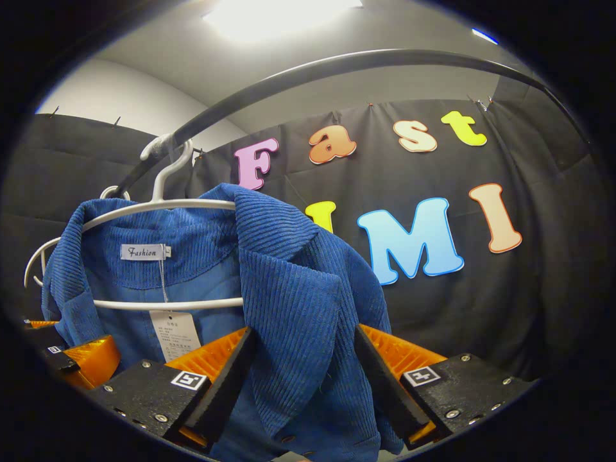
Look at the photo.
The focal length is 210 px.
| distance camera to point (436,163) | 669 millimeters |
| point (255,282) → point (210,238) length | 70 millimeters |
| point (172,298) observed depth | 145 millimeters |
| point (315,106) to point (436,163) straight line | 1978 millimeters |
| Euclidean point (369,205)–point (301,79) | 677 millimeters |
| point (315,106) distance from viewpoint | 2036 millimeters |
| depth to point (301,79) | 107 millimeters |
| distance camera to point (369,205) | 742 millimeters |
